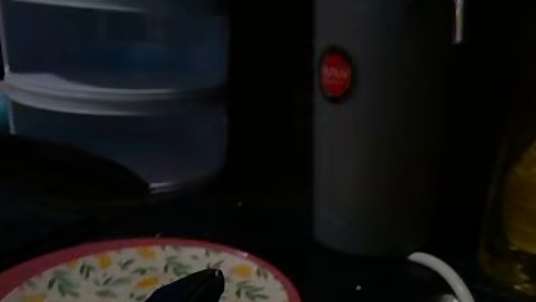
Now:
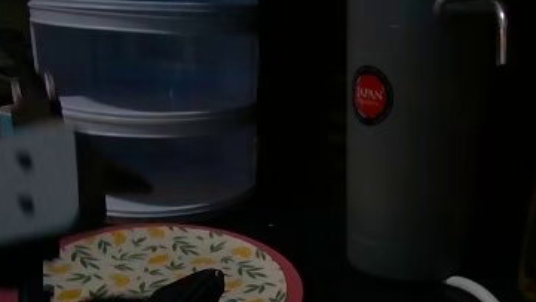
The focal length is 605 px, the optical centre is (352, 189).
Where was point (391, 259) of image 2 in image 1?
[356, 235]
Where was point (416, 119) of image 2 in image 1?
[380, 98]
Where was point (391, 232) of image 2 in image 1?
[356, 209]
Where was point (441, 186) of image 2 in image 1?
[405, 164]
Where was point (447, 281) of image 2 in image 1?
[410, 257]
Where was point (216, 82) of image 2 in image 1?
[185, 61]
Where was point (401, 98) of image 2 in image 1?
[366, 78]
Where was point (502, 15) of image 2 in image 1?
out of view
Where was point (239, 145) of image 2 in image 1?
[209, 124]
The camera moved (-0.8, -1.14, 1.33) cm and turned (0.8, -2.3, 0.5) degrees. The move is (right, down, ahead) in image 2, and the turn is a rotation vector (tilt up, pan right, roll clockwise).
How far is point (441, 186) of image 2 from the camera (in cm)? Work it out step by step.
In image 1: (405, 164)
Lens distortion: small
Corrected for the turn = (405, 164) rotated by (-0.8, 2.3, -0.5) degrees = (429, 172)
Shift in y = 172 - 186 = -14 px
Pixels from centre = 172 - 189 = -17 px
Depth = (focal length · move down - pixels from centre · move ahead) / shift = (605 · (-1.14) - (-17) · 1.33) / (-14) = (-689.7 - (-22.61)) / (-14) = -667.09 / (-14) = 47.6 cm
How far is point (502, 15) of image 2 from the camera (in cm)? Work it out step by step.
In image 1: out of view, so can't triangulate
Depth ≈ 34.4 cm
